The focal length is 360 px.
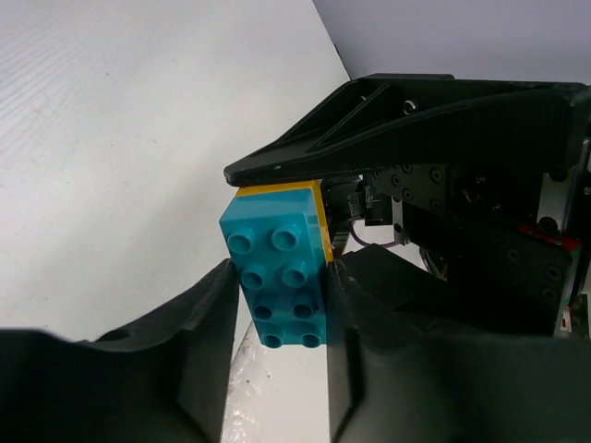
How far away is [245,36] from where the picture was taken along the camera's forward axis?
1.477ft

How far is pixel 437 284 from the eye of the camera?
6.78 inches

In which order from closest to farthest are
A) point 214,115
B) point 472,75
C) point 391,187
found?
point 391,187 → point 214,115 → point 472,75

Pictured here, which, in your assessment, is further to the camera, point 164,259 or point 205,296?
point 164,259

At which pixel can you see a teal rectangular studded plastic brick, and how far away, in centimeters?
(277, 263), 13.3 centimeters

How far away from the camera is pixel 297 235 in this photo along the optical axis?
0.124 m

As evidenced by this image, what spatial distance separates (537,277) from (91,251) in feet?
0.993

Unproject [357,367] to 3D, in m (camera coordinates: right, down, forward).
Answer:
(0.012, 0.026, 0.066)

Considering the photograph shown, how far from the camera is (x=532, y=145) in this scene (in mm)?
102

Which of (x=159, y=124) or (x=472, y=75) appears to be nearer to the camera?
(x=159, y=124)

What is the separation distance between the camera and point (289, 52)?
52.1 cm

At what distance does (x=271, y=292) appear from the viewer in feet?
0.456

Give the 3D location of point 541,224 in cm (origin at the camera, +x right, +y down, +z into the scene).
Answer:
(9.1, -0.1, 13.0)

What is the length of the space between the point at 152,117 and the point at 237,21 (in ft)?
0.621

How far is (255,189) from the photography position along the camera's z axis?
14.4 centimetres

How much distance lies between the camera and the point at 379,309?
0.093 m

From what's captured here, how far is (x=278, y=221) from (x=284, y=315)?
4.1 cm

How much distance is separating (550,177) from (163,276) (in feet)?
1.032
